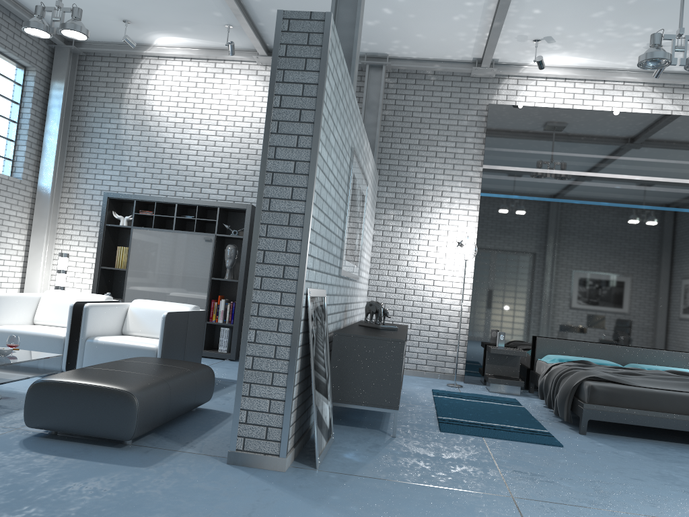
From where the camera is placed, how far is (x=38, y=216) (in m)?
7.92

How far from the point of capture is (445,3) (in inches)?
240

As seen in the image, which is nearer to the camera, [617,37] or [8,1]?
[617,37]

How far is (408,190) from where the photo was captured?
7696 millimetres

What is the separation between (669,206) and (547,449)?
169 inches

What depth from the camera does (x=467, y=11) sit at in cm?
621

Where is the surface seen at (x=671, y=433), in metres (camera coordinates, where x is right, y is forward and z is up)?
(2.95, 5.38, -1.57)

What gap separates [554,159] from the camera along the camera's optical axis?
736cm

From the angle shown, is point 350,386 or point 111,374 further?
point 350,386

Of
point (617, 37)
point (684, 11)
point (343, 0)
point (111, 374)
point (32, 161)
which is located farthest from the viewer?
point (32, 161)

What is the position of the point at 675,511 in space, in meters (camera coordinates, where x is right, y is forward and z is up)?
(1.74, 3.14, -1.33)

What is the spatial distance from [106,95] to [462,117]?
192 inches

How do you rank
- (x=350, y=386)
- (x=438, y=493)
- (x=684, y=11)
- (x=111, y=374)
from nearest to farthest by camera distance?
1. (x=438, y=493)
2. (x=111, y=374)
3. (x=350, y=386)
4. (x=684, y=11)

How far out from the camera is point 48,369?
14.1 feet

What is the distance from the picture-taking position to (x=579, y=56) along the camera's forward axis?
23.1 ft

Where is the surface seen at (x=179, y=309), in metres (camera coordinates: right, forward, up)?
(-1.55, 5.59, -0.48)

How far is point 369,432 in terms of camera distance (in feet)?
13.9

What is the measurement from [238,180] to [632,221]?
4990mm

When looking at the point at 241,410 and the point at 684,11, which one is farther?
the point at 684,11

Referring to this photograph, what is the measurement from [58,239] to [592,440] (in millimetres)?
7063

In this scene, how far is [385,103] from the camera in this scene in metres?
7.80

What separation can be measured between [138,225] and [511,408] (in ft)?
16.4

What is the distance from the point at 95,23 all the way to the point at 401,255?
15.8 feet
